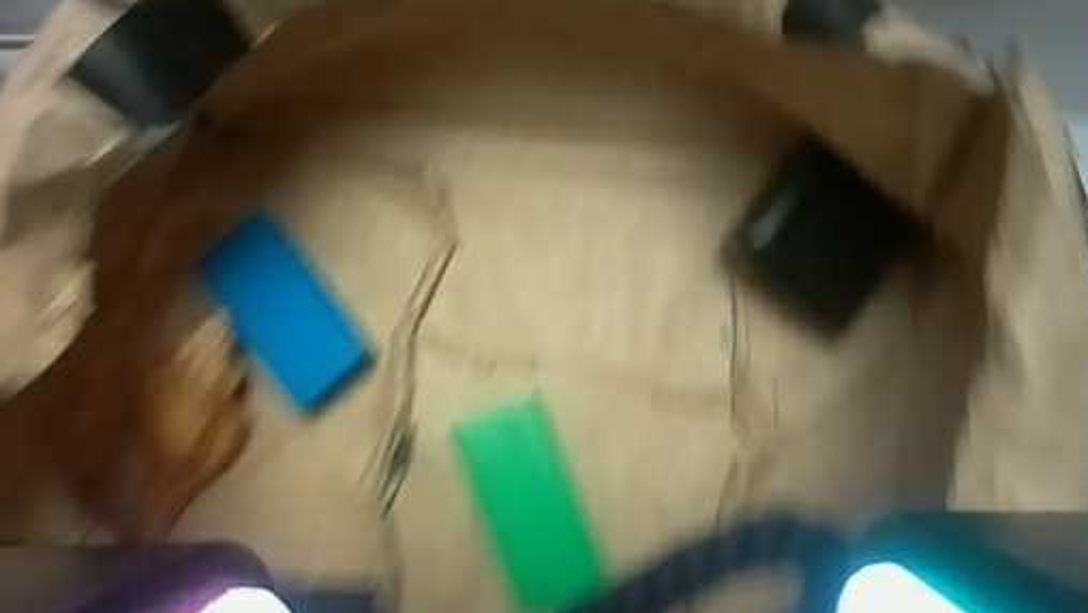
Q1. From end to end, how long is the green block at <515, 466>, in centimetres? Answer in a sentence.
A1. It measures roughly 6.4cm.

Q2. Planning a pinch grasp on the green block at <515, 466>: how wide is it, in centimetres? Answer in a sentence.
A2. It's about 2.8cm across.

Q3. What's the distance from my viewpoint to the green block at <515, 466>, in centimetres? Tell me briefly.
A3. Maybe 21.8cm.

